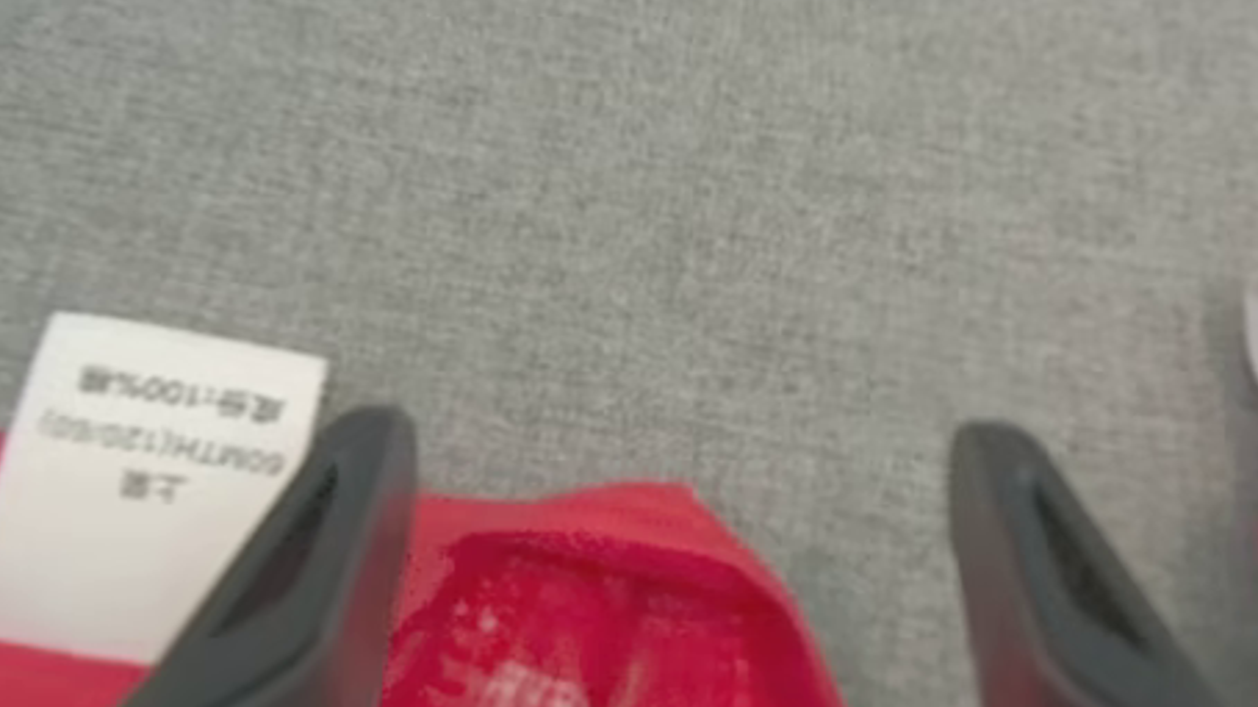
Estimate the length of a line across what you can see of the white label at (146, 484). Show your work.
Real size ≈ 3.2 cm
Edge pixels: (112, 657), (178, 331)
Size in pixels = √((178 - 112)² + (657 - 331)²) = 333 px
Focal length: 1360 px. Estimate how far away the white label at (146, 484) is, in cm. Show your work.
Distance = focal length × real size / size in pixels = 1360 × 3.2 / 333 = 13.1 cm
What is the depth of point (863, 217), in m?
0.16
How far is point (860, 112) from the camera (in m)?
0.17
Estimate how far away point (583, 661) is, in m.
0.12
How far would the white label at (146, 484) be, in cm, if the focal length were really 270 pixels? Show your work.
Distance = focal length × real size / size in pixels = 270 × 3.2 / 333 = 2.6 cm
